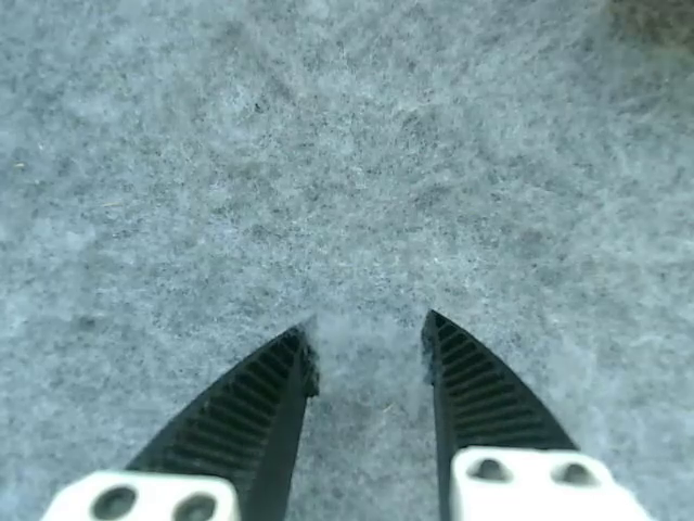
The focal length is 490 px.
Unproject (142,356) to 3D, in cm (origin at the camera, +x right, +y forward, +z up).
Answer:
(-5.6, 13.5, -2.6)

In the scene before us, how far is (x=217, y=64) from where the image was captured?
13.6 centimetres

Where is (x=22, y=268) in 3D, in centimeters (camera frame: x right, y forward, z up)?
(-9.1, 13.8, -0.2)

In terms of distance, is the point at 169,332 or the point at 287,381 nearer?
the point at 287,381

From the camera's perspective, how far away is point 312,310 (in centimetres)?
13.2

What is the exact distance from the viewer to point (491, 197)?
131mm

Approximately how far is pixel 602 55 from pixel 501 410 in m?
0.099

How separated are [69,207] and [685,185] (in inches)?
6.53

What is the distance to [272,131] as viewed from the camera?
134 millimetres

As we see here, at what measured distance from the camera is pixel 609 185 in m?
0.129

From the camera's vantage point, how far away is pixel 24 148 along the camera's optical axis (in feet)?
0.453

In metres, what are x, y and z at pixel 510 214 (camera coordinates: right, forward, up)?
(0.044, 0.130, 0.012)

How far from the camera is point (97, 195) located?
13.7cm

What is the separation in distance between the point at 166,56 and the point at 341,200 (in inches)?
2.48

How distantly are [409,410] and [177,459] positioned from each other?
2.62 inches

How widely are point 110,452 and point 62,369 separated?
0.026 meters

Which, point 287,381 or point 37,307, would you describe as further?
point 37,307

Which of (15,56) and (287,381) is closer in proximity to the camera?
(287,381)

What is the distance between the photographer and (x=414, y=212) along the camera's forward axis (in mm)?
132

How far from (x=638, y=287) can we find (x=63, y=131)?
16.1cm

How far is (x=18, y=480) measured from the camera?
0.441ft
